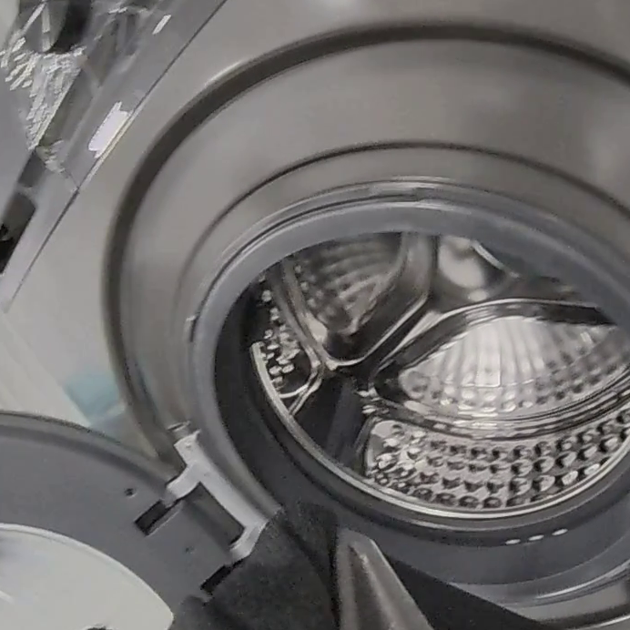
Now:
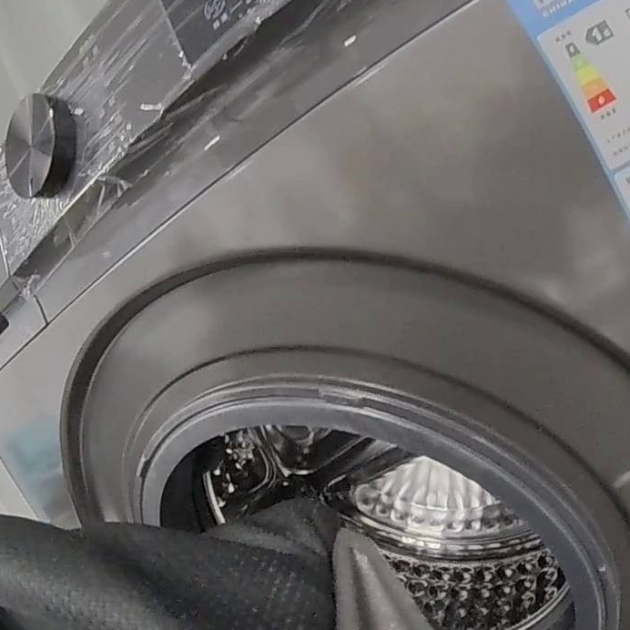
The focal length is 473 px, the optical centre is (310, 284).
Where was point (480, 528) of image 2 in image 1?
[536, 402]
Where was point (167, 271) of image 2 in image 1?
[199, 92]
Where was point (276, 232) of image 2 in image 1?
[308, 21]
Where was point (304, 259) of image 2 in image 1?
[340, 47]
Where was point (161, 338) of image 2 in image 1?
[200, 173]
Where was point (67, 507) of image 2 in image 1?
[114, 399]
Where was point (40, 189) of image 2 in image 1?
[56, 42]
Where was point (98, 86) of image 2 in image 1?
out of view
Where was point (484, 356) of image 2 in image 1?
[539, 122]
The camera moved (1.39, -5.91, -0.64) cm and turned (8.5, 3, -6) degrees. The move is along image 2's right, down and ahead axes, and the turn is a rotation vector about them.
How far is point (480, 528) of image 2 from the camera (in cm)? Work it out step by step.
In image 1: (536, 402)
Lens distortion: too large to triangulate
Depth by eye ≈ 52.4 cm
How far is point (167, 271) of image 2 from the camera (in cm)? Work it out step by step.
In image 1: (199, 92)
Lens distortion: too large to triangulate
Depth by eye ≈ 23.2 cm
